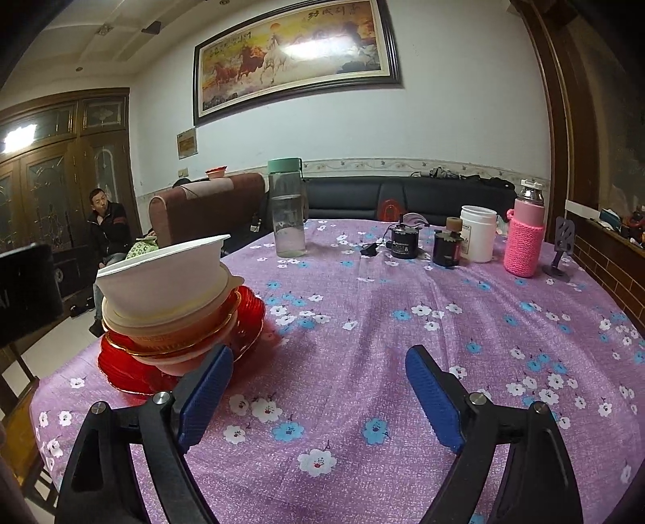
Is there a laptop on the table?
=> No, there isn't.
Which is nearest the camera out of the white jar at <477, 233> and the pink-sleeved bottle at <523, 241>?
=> pink-sleeved bottle
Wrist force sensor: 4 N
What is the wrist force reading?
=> 4 N
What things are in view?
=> A stack of bowls, a red plate, bottles, jars, a table with a flowered cloth, a sofa, a framed picture, a seated person and a gripper are in view.
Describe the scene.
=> A gripper with blue pads reaches over a table covered in a flowered cloth, with stacked bowls on one side and bottles and jars toward the back. Behind it are a dark sofa and a framed picture on a pale wall. A person in dark clothes sits near wooden doors on the left.
